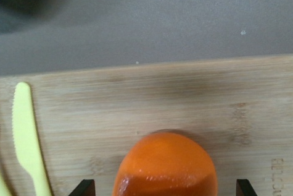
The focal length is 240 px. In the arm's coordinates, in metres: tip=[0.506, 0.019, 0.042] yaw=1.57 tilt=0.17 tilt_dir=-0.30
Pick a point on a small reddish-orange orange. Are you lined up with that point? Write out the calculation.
Small reddish-orange orange: pixel (166, 184)
Where the gripper would land: (166, 184)
Offset right in the image ~ 0.002 m
Offset up in the image ~ 0.009 m
Image right, in the arm's axes = (cos(yaw), sin(yaw)) = (cos(1.57), sin(1.57)) = (0.001, 1.000)
Image up, in the arm's axes = (-sin(yaw), cos(yaw)) = (-1.000, 0.001)
Move = offset right * image right + offset up * image up = 0.002 * (0.001, 1.000) + 0.009 * (-1.000, 0.001) = (-0.009, 0.002) m
New position = tip + move = (0.506, 0.019) + (-0.009, 0.002) = (0.497, 0.021) m
Length of the move = sqrt((-0.009)**2 + 0.002**2) = 0.009 m
Lined up (within 0.02 m)? 0.009 < 0.02, so yes
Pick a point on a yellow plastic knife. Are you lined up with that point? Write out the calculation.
Yellow plastic knife: pixel (30, 144)
Where the gripper would land: (166, 184)
Offset right in the image ~ -0.116 m
Offset up in the image ~ 0.015 m
Image right, in the arm's axes = (cos(yaw), sin(yaw)) = (cos(1.57), sin(1.57)) = (0.001, 1.000)
Image up, in the arm's axes = (-sin(yaw), cos(yaw)) = (-1.000, 0.001)
Move = offset right * image right + offset up * image up = -0.116 * (0.001, 1.000) + 0.015 * (-1.000, 0.001) = (-0.015, -0.116) m
New position = tip + move = (0.506, 0.019) + (-0.015, -0.116) = (0.491, -0.097) m
Length of the move = sqrt((-0.015)**2 + (-0.116)**2) = 0.117 m
Lined up (within 0.02 m)? 0.117 >= 0.02, so no
